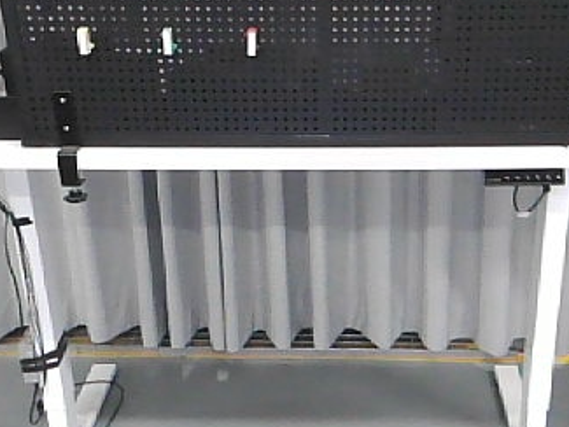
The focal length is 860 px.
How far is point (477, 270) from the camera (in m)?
2.28
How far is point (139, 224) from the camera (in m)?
2.22
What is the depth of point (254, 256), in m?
2.31
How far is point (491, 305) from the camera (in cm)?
226.3
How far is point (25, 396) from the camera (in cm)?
227.1
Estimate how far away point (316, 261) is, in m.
2.25
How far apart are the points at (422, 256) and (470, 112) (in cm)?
91.7
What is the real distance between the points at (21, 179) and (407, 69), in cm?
82.1
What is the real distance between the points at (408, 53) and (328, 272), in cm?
98.7
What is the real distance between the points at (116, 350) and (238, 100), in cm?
123.2
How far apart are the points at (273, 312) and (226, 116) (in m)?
1.00
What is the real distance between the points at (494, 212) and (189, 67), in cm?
103.3
